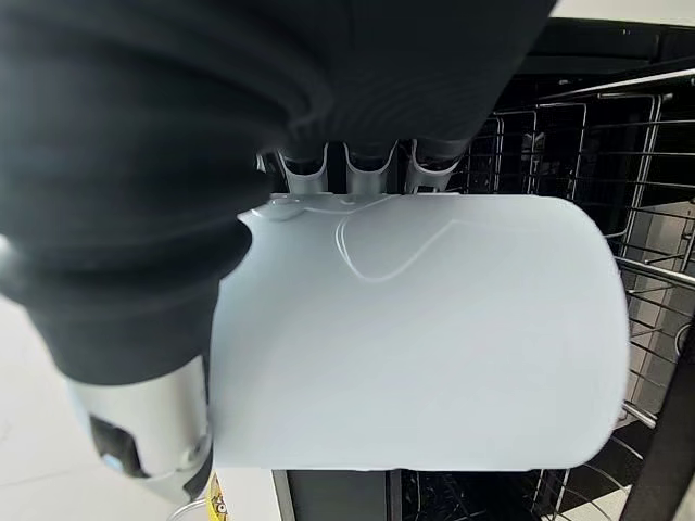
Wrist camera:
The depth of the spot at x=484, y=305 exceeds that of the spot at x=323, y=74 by 35 mm.
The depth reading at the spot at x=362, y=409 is 96 mm.
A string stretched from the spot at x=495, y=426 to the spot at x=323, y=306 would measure 60 mm.
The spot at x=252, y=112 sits 52 mm from the camera.
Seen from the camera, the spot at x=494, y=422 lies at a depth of 97 mm.
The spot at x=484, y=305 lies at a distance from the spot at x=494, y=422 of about 35 mm.
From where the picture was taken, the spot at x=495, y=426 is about 98 mm away.
